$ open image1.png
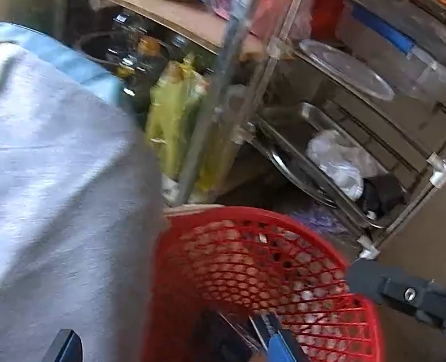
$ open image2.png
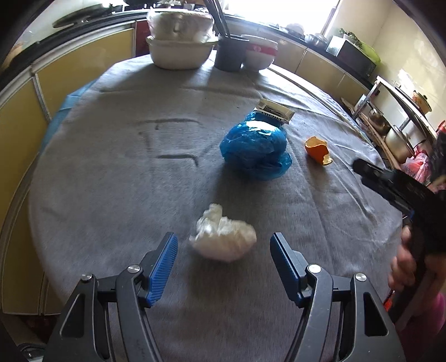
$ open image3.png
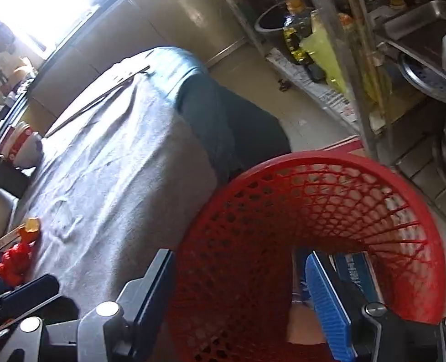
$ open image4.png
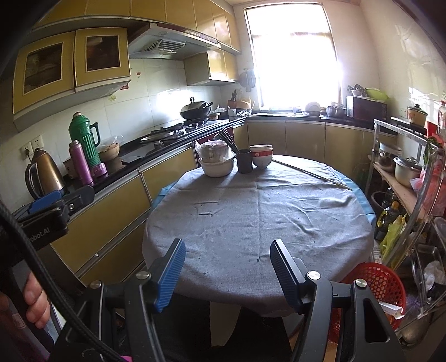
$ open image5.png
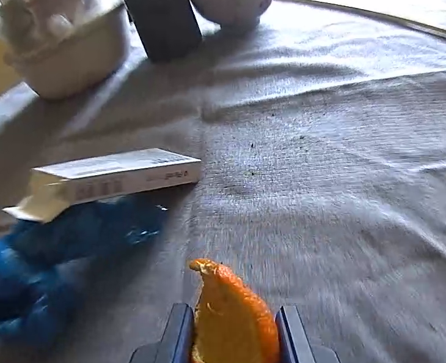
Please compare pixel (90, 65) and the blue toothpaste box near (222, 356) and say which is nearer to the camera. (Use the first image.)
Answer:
The blue toothpaste box near (222, 356)
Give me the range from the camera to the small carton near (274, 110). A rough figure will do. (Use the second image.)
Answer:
18 cm
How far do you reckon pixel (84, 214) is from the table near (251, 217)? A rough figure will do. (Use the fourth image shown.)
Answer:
64 cm
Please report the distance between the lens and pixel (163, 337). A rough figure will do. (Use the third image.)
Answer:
23 cm
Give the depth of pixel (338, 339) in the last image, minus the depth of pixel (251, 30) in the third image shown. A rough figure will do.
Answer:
-85 cm
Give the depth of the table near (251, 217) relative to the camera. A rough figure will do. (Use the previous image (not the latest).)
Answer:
53 cm
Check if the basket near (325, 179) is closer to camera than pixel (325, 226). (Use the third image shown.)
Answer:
Yes
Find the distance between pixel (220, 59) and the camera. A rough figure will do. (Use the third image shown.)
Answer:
163 cm
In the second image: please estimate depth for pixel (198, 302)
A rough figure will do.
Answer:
12 cm
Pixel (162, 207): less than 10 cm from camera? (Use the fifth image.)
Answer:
No
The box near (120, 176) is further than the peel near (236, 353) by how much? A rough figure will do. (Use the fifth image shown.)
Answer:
10 cm
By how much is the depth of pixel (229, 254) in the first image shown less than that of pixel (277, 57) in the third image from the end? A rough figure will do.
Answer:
67 cm
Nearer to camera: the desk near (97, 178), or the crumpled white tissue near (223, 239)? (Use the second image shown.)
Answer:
The crumpled white tissue
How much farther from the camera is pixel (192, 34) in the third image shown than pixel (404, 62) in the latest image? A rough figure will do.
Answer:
116 cm
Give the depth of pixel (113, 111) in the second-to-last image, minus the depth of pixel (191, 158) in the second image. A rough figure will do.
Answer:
78 cm
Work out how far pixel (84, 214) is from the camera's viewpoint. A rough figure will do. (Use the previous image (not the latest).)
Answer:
51 cm
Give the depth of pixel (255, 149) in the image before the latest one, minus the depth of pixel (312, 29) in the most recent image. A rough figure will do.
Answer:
38 cm
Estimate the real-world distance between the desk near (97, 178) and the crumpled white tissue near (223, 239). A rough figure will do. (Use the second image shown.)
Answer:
15 cm
